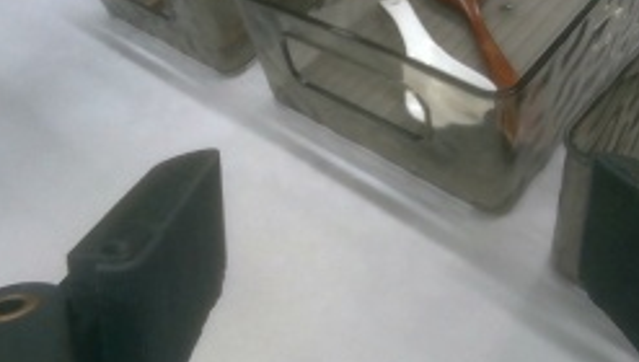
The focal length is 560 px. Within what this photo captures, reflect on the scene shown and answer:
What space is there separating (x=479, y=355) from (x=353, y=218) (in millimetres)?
82

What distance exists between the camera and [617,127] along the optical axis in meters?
0.20

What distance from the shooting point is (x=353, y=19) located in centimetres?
34.5

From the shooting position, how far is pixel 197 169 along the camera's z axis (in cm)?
8.3

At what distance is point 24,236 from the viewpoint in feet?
0.98

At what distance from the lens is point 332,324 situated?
0.23 metres

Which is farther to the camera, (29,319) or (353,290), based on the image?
(353,290)

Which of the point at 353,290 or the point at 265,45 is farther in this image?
the point at 265,45

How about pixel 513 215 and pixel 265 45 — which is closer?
pixel 513 215

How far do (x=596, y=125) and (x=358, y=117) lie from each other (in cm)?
11.0

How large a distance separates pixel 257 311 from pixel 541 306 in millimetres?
116

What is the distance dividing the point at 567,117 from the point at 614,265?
17.3cm

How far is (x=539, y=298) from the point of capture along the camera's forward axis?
0.22m

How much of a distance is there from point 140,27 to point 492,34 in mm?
234

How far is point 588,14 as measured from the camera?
0.656 feet

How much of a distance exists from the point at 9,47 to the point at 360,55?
31.3 cm

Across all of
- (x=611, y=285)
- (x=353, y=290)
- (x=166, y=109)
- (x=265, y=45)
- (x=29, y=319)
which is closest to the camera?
(x=29, y=319)

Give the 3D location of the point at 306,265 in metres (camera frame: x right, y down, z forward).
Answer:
(-0.005, 0.037, 0.251)

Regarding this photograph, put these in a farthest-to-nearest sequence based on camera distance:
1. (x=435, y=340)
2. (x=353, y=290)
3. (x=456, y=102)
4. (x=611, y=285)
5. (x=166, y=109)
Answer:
(x=166, y=109) → (x=353, y=290) → (x=435, y=340) → (x=456, y=102) → (x=611, y=285)

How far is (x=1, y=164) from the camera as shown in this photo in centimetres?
33.8

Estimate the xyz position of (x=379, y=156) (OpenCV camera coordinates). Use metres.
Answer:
(0.030, -0.012, 0.278)

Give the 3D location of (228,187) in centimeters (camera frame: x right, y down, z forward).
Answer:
(-4.5, 0.3, 28.9)

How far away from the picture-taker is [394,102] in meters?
0.29
